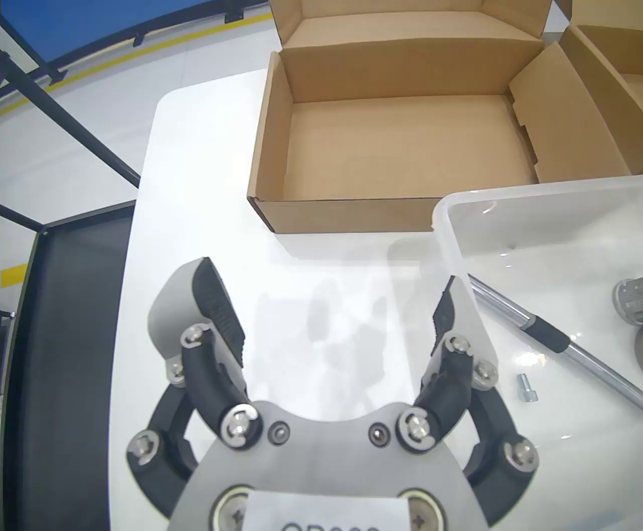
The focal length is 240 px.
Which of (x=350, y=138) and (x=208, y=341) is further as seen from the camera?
(x=350, y=138)

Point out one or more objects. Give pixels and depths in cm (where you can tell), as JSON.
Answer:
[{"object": "clear tray", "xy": [543, 186]}, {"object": "thin metal rod", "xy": [552, 338], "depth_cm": 19.2}]

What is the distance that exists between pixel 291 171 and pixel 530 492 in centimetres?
38.4

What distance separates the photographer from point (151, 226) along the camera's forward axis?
289mm

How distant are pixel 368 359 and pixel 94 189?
1.522 m

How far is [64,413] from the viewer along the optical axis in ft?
1.290

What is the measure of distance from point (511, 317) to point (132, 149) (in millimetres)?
1610

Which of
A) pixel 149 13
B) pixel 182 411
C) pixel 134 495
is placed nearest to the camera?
pixel 182 411

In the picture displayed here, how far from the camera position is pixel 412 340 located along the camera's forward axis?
0.219 meters

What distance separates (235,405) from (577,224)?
0.999ft

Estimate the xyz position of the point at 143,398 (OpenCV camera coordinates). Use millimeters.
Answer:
(-170, 127, 223)

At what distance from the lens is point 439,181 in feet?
0.895

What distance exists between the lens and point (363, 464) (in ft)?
0.181

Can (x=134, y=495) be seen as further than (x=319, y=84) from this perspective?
No

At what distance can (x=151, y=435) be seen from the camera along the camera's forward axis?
68 mm

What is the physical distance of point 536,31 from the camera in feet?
0.811

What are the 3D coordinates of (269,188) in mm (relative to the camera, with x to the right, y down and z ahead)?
(-49, -76, 234)

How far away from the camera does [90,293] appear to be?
489 millimetres
